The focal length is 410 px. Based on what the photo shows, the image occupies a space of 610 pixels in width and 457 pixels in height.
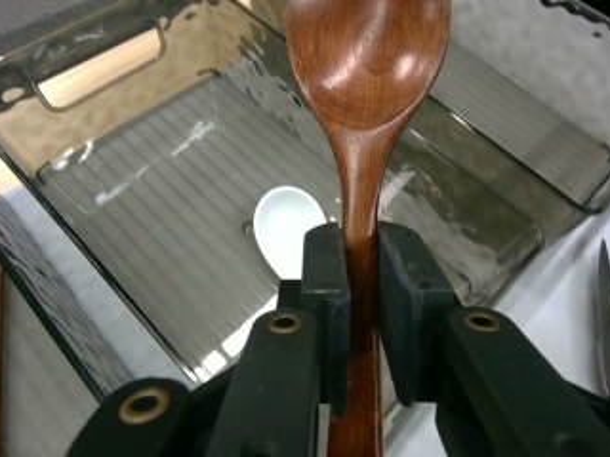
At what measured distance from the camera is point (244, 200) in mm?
273

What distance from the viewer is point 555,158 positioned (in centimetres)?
30.1

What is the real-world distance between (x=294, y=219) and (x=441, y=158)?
89 millimetres

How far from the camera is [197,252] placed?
256mm

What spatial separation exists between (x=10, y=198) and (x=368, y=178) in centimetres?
26.8

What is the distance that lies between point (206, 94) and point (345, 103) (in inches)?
10.01

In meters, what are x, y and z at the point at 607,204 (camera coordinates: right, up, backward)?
(0.147, 0.012, -0.193)

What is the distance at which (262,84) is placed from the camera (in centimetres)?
31.9

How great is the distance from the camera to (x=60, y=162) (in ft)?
0.922

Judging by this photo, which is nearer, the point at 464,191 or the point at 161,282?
the point at 464,191

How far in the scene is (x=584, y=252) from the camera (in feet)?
0.880

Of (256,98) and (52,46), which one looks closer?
(52,46)

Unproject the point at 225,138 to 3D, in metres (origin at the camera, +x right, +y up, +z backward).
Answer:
(-0.056, 0.065, -0.297)

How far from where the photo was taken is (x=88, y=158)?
28.4cm

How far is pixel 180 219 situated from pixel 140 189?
3.6 centimetres

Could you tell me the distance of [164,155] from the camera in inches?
11.32

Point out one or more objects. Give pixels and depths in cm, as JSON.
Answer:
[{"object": "white spoon", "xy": [288, 218], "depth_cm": 24.1}]

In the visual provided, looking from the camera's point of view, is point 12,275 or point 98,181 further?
point 98,181
